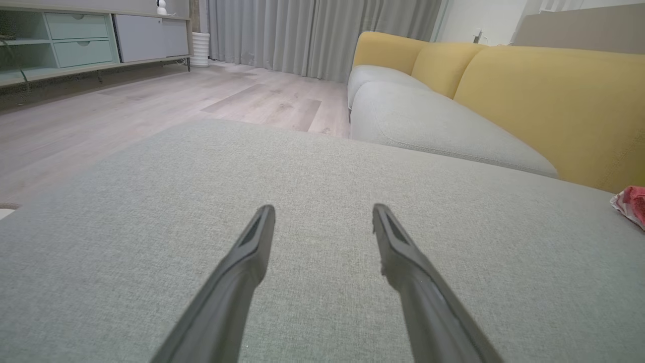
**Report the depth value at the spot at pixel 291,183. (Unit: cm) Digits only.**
30.2

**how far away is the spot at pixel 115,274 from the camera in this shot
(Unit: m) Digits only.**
0.183

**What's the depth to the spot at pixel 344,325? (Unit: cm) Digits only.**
17.7

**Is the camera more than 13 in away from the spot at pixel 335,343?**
No.

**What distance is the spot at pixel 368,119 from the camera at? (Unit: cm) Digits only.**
92.7

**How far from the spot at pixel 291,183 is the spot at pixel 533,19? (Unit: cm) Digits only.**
194.2

